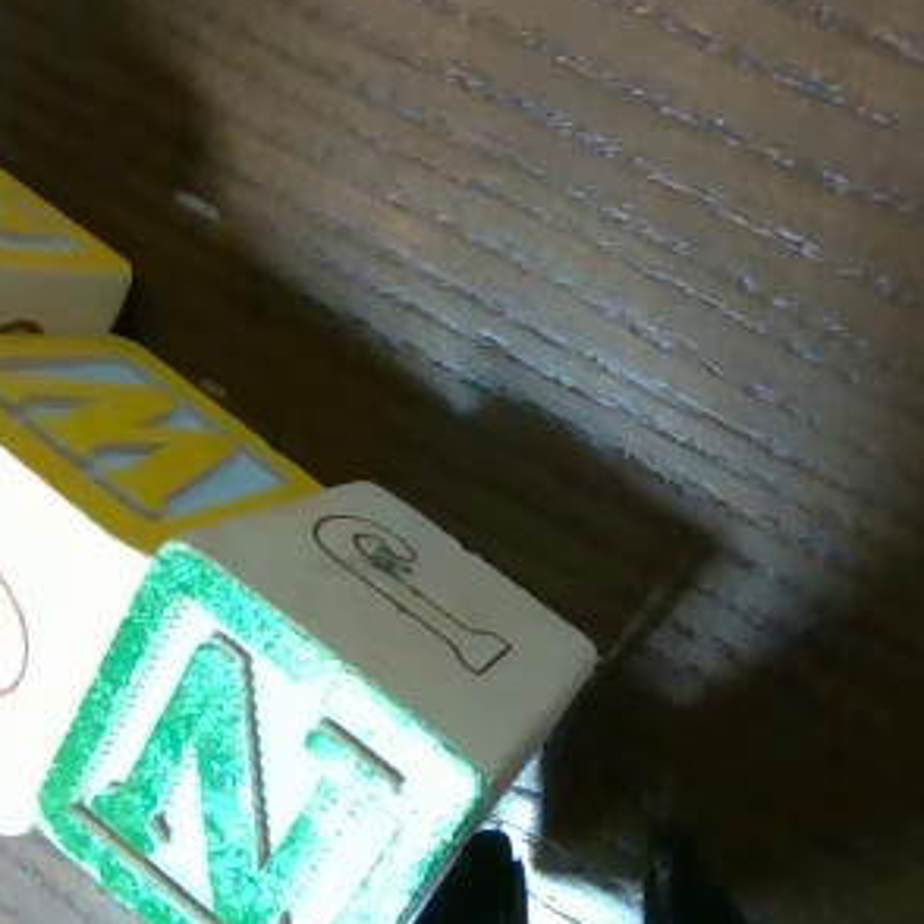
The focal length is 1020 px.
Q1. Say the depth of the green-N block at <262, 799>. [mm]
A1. 73

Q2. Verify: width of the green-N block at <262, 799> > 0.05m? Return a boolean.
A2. false

